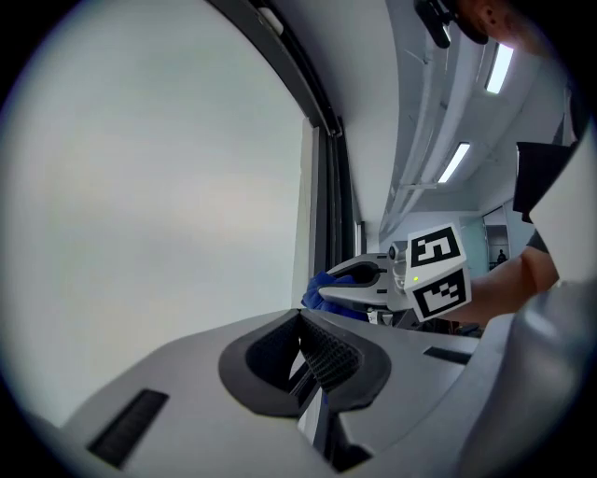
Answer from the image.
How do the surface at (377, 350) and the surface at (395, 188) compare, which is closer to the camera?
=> The surface at (377, 350).
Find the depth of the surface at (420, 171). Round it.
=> About 99 centimeters.
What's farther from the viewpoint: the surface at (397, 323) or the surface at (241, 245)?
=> The surface at (241, 245).
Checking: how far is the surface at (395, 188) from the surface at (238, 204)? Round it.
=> About 173 centimeters.
